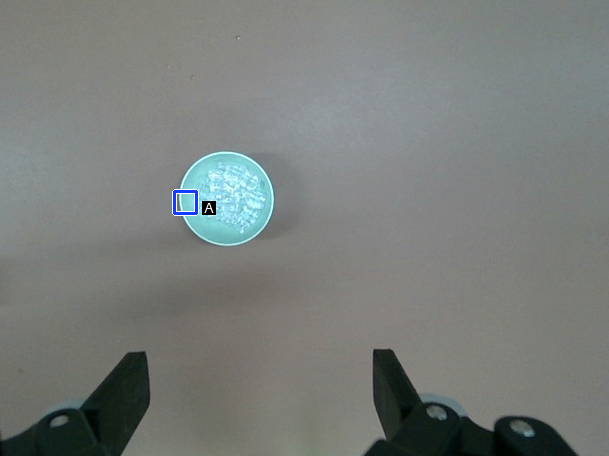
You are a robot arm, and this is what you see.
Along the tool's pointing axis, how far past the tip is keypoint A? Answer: Measured along the approach axis, the fingertips are short of keypoint A by 41.7 cm.
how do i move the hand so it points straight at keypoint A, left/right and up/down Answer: Relative to where the gripper currently aims, keypoint A lies 13.3 cm to the left and 3.1 cm up.
